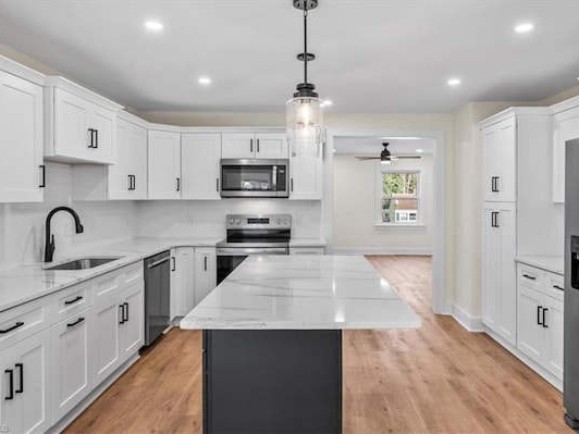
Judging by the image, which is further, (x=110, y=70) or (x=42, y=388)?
(x=110, y=70)

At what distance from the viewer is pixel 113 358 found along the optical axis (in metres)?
3.09

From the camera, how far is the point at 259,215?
5.11 metres

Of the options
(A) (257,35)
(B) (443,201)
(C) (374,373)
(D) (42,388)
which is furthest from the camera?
(B) (443,201)

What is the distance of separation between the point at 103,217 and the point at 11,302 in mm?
2419

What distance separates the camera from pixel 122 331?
3247 mm

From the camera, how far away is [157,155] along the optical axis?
4.65 metres

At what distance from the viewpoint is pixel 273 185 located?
15.6 ft

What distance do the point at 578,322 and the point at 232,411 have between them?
2.08m

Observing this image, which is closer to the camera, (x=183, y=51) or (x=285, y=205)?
(x=183, y=51)

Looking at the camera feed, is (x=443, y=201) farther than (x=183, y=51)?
Yes

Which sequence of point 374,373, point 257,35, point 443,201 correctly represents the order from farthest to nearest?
point 443,201, point 374,373, point 257,35

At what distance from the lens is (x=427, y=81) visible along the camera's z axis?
3.64 metres

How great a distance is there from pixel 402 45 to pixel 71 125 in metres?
2.47

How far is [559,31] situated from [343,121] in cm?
272

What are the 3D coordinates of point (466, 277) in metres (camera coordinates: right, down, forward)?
(2.05, 0.71, 4.52)

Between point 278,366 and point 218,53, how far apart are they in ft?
7.78

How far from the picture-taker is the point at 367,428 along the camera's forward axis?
8.06 feet

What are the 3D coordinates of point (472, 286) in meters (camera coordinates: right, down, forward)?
(2.07, 0.78, 4.38)

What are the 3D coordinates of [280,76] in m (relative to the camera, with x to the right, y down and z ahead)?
(-0.08, -1.27, 3.61)

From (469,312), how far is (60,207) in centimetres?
419

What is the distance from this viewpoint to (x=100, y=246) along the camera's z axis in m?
4.18

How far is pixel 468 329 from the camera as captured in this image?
4.34 metres
